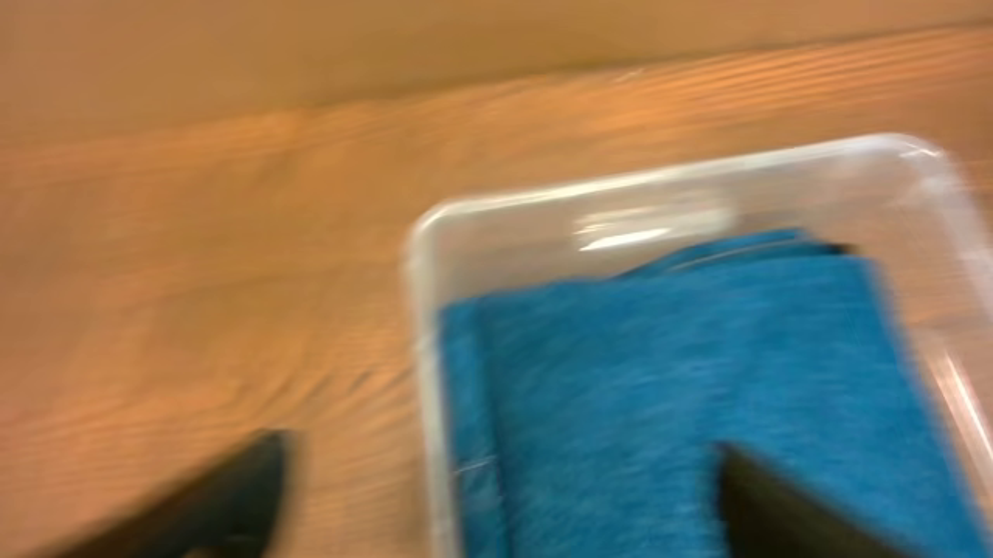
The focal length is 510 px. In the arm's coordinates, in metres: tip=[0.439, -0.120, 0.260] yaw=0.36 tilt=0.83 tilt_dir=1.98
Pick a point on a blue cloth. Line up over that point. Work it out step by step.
Blue cloth: at (733, 346)
Where the gripper would land: (516, 469)
Offset right in the image ≈ 0.125 m
Offset up in the image ≈ 0.066 m
Image right, in the arm's axes = (cos(yaw), sin(yaw)) = (cos(0.36), sin(0.36)) = (0.936, 0.352)
Image up, in the arm's axes = (-sin(yaw), cos(yaw)) = (-0.352, 0.936)
Move = offset right × image right + offset up × image up = 0.125 × (0.936, 0.352) + 0.066 × (-0.352, 0.936) = (0.094, 0.106) m
Goal = tip + move = (0.439, -0.120) + (0.094, 0.106) = (0.533, -0.014) m
Distance to move = √(0.094² + 0.106²) = 0.142 m
Lined up before the move (within 0.02 m)? 0.142 ≥ 0.02, so no
